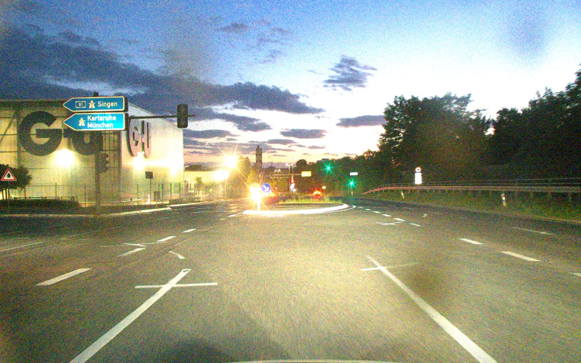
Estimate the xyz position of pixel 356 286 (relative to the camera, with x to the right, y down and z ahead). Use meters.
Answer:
(0.96, 1.62, 7.75)

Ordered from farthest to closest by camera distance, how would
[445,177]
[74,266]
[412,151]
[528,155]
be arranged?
[412,151], [445,177], [528,155], [74,266]

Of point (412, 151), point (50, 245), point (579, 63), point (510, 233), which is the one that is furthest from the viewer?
point (412, 151)

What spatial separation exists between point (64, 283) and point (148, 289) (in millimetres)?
1649

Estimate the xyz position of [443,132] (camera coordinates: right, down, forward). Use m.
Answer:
(16.11, -4.78, 53.27)

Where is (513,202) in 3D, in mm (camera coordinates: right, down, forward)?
(13523, 1431, 30345)

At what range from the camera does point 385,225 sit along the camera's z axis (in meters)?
19.4

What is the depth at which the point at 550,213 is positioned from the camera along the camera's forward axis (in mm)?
24586

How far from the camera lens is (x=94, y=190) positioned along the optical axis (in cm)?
5730

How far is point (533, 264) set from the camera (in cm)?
979

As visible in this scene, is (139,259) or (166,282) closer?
(166,282)

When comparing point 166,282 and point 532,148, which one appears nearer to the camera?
point 166,282

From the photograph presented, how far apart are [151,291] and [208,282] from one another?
102cm

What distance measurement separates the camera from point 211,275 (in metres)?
8.59

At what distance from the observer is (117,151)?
5729cm

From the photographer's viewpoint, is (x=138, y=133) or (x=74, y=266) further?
(x=138, y=133)

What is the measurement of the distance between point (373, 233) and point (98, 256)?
868 centimetres

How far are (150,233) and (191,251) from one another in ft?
18.3

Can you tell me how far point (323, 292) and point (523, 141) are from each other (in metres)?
35.3

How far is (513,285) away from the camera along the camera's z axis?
25.3 ft

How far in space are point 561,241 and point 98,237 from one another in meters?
14.3

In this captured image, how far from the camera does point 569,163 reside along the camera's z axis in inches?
1241

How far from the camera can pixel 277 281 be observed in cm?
802
